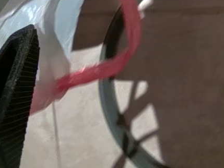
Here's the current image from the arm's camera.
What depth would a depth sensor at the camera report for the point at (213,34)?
0.326 m
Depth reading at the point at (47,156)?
0.400 m
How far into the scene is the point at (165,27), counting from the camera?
0.331 m
